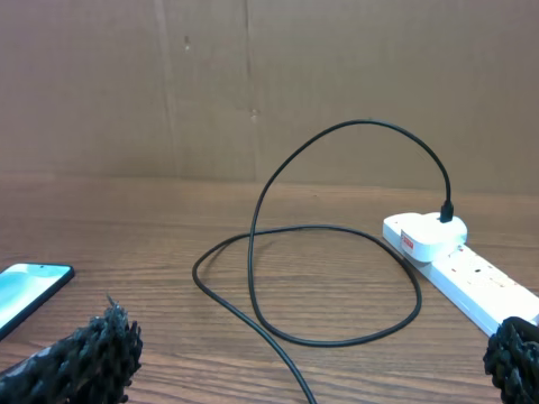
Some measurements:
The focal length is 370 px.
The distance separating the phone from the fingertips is 16.2 in.
